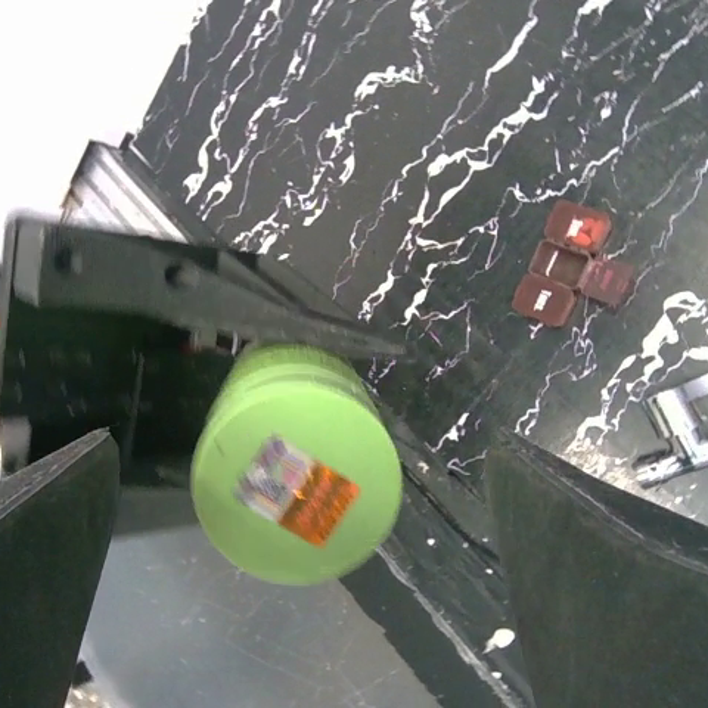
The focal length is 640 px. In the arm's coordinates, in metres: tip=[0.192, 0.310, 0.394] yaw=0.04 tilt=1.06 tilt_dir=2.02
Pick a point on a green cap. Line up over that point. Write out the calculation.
Green cap: at (295, 462)
Going straight down, the gripper lands at: (301, 442)
Error right in the picture ≈ -0.001 m
Error up in the picture ≈ -0.005 m
Picture right, in the arm's axes = (cos(yaw), sin(yaw)) = (cos(0.04), sin(0.04)) = (0.999, 0.040)
Picture up, in the arm's axes = (-sin(yaw), cos(yaw)) = (-0.040, 0.999)
Move = error right * picture right + error up * picture up = -0.001 * (0.999, 0.040) + (-0.005) * (-0.040, 0.999) = (-0.001, -0.005) m
Target = tip + move = (0.192, 0.310) + (-0.001, -0.005) = (0.191, 0.305) m
Length of the move = sqrt((-0.001)^2 + (-0.005)^2) = 0.005 m
Lined up before the move (within 0.02 m)? 0.005 < 0.02, so yes
